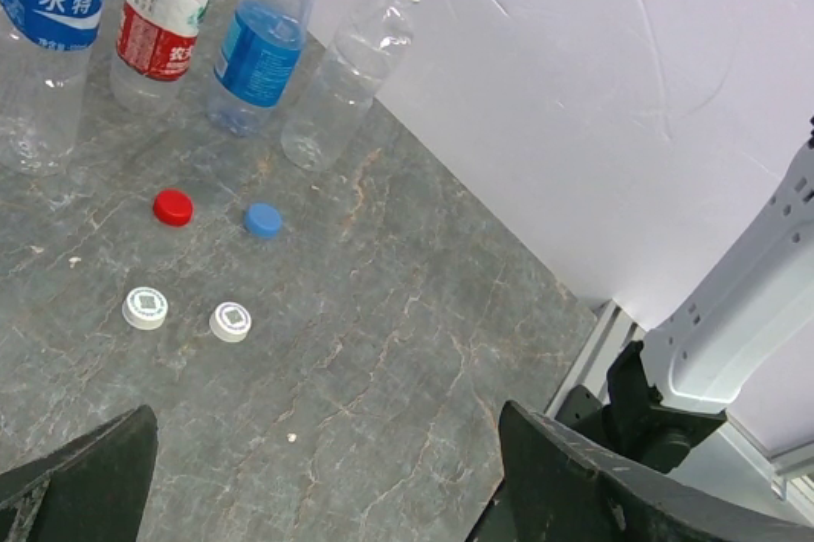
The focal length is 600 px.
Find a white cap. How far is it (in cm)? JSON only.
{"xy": [147, 306], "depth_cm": 42.7}
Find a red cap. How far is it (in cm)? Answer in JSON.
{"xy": [174, 206], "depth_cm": 49.2}
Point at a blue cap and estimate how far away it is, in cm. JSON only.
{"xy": [261, 220], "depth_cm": 53.5}
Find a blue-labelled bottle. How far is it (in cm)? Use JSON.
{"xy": [261, 46], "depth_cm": 51.8}
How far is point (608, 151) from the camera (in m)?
0.706
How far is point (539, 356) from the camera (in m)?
0.644
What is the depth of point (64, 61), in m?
0.387
